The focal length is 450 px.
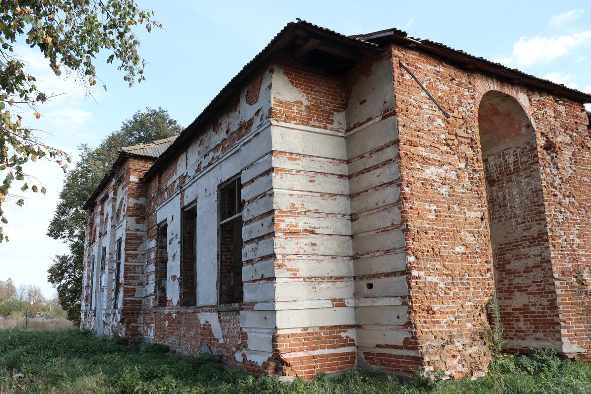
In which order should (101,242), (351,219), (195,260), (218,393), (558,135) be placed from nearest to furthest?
1. (218,393)
2. (351,219)
3. (558,135)
4. (195,260)
5. (101,242)

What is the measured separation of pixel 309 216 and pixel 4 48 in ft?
16.0

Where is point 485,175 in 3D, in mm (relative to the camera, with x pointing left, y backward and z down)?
(-4265, -10047, -491)

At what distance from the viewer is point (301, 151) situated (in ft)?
25.3

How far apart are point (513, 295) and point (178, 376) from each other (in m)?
6.70

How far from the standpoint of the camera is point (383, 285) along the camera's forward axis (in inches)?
277

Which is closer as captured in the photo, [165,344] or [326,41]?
[326,41]

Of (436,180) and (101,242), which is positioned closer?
(436,180)

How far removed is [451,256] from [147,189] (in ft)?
37.5

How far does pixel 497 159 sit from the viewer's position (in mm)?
9797

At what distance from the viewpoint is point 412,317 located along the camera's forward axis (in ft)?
21.4

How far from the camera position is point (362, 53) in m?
7.87

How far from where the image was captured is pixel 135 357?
34.5ft

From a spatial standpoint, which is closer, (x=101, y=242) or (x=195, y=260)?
(x=195, y=260)

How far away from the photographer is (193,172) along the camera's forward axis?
11.2m

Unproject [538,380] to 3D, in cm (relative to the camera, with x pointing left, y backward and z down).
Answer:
(-356, -658, 269)

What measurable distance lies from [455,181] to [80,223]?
25735 mm

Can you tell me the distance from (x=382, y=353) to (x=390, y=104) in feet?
13.0

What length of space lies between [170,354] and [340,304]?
5.61 m

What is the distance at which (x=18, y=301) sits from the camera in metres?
45.2

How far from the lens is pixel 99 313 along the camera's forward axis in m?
18.3

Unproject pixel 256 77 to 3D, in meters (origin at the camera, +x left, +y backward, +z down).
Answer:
(0.71, -8.23, -2.19)

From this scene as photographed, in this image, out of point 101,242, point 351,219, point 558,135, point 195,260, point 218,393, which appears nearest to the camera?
point 218,393
